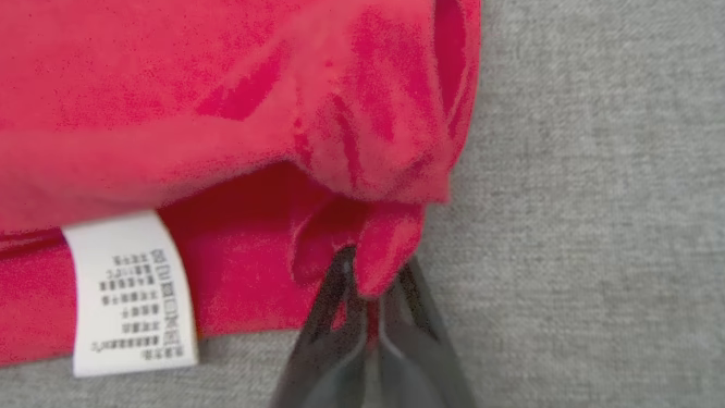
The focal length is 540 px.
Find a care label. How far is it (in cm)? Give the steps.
Location: (132, 294)
Endpoints: (122, 218), (137, 371)
Span in pixels = √((137 - 122)² + (371 - 218)²) = 154 px
Physical span ≈ 3.0 cm
Depth = focal length × physical span / span in pixels = 540 × 3.0 / 154 = 10.5 cm
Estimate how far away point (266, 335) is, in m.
0.104
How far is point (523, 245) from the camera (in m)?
0.093
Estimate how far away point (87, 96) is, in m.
0.137
